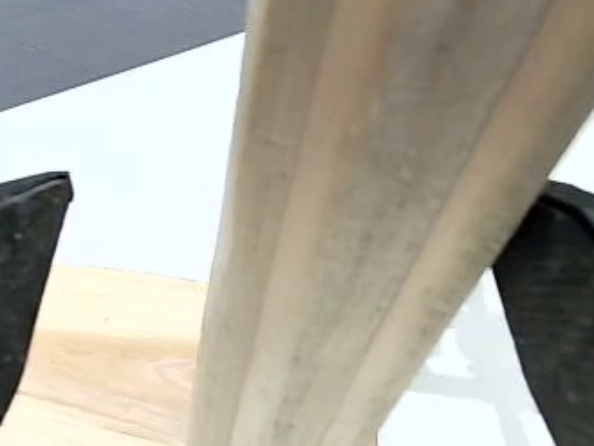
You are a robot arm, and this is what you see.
[request] is the spot at <381, 401> behind the spot at <266, 250> depth-wise
Write 1 for yes and 0 for no.
[reply] 1
[request] what's the real distance the upright leg @ <421, 168> to the spot at <266, 250>
Answer in centimeters.
[reply] Approx. 2.7 cm
[request] Now find how far the spot at <381, 401> is from the spot at <367, 83>. Answer in centimeters.
[reply] Approx. 6.6 cm
[request] depth from camera for the upright leg @ <421, 168>
Answer in centimeters.
[reply] Approx. 6.6 cm
[request] Estimate the camera's range to the spot at <430, 78>. Answer in centimeters.
[reply] Approx. 5.9 cm
[request] Estimate the real-world distance between the spot at <430, 78> and the spot at <367, 168>. Answer in centimeters.
[reply] Approx. 1.4 cm
